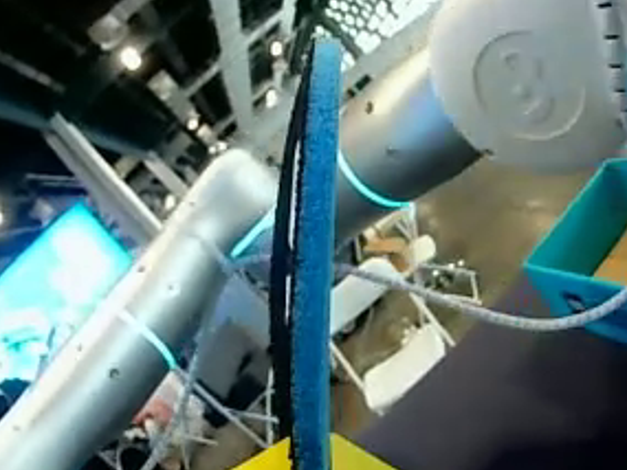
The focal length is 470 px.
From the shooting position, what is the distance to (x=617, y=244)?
2.516ft

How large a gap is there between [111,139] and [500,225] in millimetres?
6323

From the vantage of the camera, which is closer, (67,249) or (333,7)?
(67,249)

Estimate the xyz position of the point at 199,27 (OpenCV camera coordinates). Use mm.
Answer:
(-1925, -3545, 7144)

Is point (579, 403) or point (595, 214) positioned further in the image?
point (595, 214)

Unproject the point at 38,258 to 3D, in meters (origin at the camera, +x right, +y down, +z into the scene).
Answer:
(-1.130, 0.078, 1.667)

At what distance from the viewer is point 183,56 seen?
746.2cm

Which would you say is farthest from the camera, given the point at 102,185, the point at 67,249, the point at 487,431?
the point at 102,185

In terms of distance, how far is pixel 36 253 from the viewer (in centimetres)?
166.6

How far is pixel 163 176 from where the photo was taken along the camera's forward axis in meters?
7.465

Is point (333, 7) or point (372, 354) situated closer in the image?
point (372, 354)

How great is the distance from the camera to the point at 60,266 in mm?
1699

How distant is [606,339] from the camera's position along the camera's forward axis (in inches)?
24.70

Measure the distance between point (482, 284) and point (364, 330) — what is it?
101.6 centimetres

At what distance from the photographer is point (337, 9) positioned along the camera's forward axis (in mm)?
7599

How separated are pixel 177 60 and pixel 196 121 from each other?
45.92 inches

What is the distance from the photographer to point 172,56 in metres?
7.312

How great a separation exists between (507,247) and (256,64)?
5.942m

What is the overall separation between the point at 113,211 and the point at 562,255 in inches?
270.50

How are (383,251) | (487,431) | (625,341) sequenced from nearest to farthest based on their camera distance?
(625,341)
(487,431)
(383,251)

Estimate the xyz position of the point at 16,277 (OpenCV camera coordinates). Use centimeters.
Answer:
(-121.5, 15.5, 161.2)

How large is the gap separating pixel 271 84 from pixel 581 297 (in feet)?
24.844

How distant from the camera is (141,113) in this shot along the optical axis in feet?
24.662
